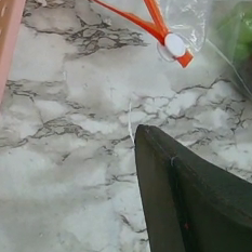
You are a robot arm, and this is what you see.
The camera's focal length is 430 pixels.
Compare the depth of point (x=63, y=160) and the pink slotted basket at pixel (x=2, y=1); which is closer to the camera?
The pink slotted basket at pixel (x=2, y=1) is closest.
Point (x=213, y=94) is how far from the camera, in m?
The camera is 0.371 metres from point (x=213, y=94).
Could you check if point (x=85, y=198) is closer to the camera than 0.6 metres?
Yes.
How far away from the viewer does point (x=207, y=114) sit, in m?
It's about 0.364 metres away.
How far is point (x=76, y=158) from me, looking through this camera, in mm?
296 millimetres.
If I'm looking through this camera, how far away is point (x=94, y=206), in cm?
It's roughly 30.0 centimetres from the lens.
